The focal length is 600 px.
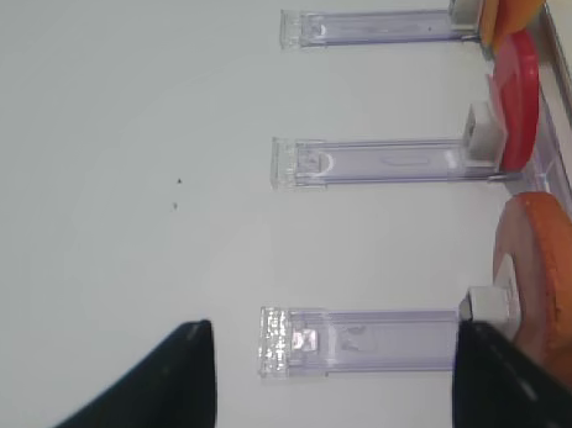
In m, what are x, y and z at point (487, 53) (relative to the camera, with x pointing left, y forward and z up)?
(-0.151, 0.443, 0.120)

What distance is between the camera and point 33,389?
1.094 ft

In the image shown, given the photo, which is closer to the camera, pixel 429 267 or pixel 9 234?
pixel 429 267

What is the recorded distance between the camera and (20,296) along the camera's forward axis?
1.205ft

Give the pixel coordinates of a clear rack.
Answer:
[360, 339]

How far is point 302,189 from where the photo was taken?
0.392m

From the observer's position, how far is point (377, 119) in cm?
42.0

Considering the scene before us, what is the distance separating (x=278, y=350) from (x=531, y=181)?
0.629 ft

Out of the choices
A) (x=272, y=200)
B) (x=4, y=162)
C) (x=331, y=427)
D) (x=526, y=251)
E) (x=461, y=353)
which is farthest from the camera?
(x=4, y=162)

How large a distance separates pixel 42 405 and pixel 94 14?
1.087 feet

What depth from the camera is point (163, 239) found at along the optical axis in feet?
1.247

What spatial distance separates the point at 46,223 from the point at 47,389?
111 mm

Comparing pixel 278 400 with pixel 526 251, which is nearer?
pixel 526 251

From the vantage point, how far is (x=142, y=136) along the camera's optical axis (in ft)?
1.421

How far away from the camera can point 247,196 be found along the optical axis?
393 mm

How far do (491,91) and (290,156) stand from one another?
135mm

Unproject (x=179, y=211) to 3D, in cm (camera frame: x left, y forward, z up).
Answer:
(6.7, 39.1, 0.2)

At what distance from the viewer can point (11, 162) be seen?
431 millimetres
